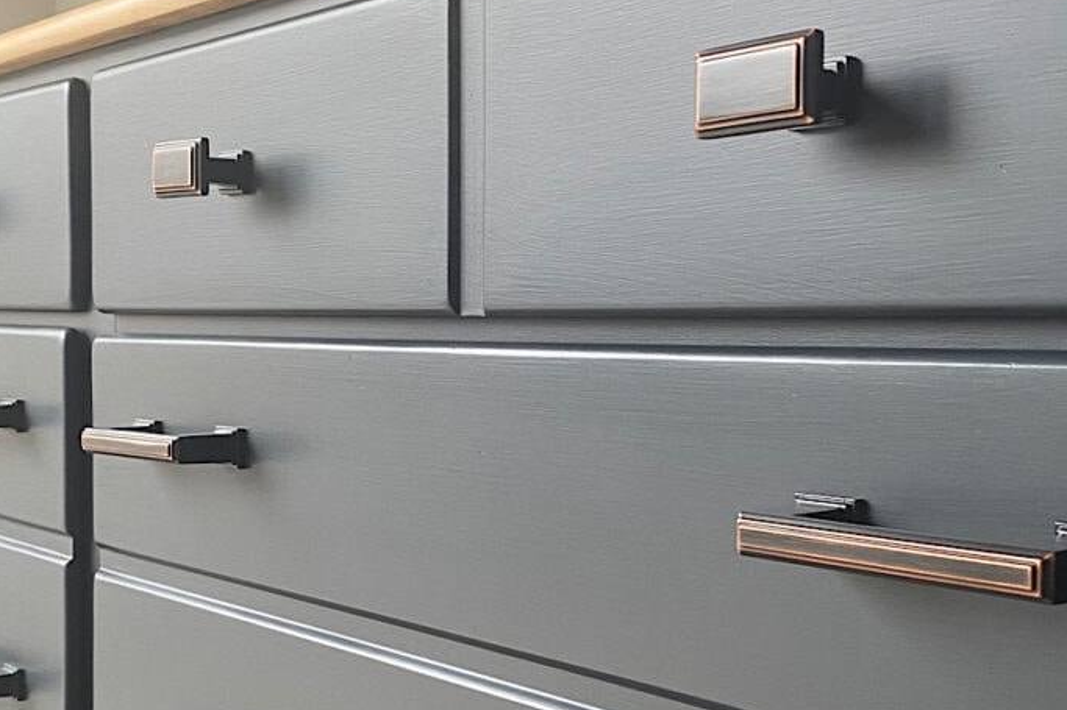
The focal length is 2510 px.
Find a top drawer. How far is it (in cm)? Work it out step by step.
Location: (306, 167)
Opposite edges: (96, 241), (447, 103)
Size in pixels = sqrt((447 - 96)**2 + (241 - 103)**2) = 377 px
Actual size ~ 19.0 cm
Depth = focal length * actual size / size in pixels = 2510 * 19.0 / 377 = 126.5 cm
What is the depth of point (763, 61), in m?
1.009
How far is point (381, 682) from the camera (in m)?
1.221
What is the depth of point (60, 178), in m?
1.464
